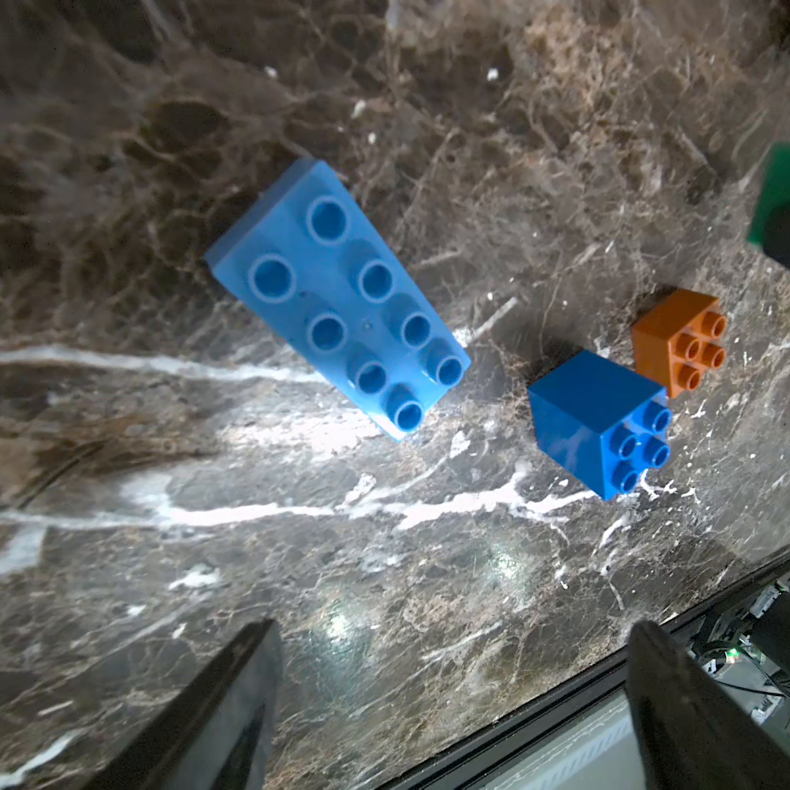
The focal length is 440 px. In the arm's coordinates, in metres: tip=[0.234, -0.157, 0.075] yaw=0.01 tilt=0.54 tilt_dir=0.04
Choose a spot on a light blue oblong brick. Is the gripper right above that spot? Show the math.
Light blue oblong brick: at (336, 301)
Where the gripper would land: (346, 477)
Error right in the picture ≈ -0.002 m
Error up in the picture ≈ 0.060 m
Picture right, in the arm's axes = (cos(yaw), sin(yaw)) = (cos(0.01), sin(0.01)) = (1.000, 0.010)
Picture up, in the arm's axes = (-sin(yaw), cos(yaw)) = (-0.010, 1.000)
Move = error right · picture right + error up · picture up = -0.002 · (1.000, 0.010) + 0.060 · (-0.010, 1.000) = (-0.003, 0.060) m
Goal = tip + move = (0.234, -0.157) + (-0.003, 0.060) = (0.231, -0.097) m
Length of the move = √((-0.003)² + 0.060²) = 0.060 m
Lined up (within 0.02 m)? 0.060 ≥ 0.02, so no
